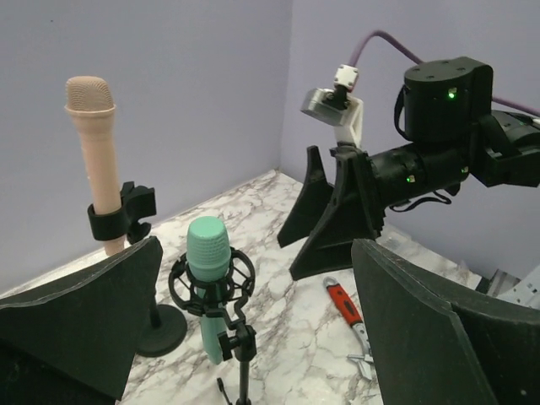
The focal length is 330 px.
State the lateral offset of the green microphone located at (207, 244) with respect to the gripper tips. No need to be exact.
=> Left by 2 in.
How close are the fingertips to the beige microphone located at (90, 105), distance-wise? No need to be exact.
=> 12 in.
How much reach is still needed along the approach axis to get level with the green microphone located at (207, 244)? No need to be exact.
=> 4 in.
